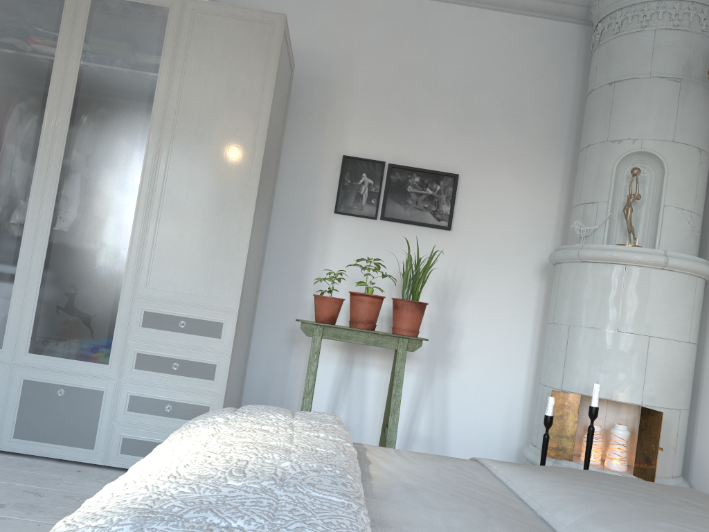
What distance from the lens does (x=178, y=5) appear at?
2.84 meters

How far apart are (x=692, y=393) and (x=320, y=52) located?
2.77m

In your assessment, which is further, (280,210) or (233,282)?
(280,210)

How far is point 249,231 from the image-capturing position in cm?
280

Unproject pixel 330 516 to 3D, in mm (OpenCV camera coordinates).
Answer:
(-29, 295, 758)

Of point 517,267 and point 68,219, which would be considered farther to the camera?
point 68,219

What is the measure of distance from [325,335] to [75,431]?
1209 mm

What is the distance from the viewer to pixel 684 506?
42.5 inches

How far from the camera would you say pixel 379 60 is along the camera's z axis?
11.9ft

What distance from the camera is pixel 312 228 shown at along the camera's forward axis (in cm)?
356

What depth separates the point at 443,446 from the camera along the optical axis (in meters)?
3.52

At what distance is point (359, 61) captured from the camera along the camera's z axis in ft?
11.9

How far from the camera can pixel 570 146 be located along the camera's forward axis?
3.63 meters

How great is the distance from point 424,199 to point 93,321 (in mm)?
3101

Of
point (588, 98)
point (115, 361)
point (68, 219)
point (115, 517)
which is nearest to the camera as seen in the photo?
point (115, 517)

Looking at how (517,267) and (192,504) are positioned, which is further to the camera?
(517,267)

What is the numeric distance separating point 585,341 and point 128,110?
4618mm

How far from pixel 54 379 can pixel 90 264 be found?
9.21 feet

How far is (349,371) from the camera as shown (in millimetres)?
3527

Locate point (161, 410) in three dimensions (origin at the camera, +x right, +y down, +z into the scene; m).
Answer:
(-0.87, 0.60, 2.76)

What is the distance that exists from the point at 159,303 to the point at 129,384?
0.38 metres

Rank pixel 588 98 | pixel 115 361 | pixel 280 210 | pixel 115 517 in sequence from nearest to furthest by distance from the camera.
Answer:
pixel 115 517 < pixel 115 361 < pixel 588 98 < pixel 280 210

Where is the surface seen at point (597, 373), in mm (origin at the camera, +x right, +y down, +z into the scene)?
(1131, 445, 2852)
